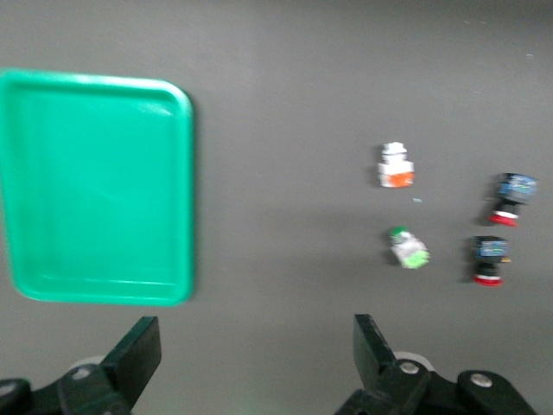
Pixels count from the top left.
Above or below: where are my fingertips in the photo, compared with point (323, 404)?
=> Above
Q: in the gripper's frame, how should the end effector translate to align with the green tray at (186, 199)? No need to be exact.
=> 123 millimeters left, 51 millimeters up
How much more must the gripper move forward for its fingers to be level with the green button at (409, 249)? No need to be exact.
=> Approx. 344 millimeters
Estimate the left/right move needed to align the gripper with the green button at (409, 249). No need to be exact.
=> 209 millimeters right
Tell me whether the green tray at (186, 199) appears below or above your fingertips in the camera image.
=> Above
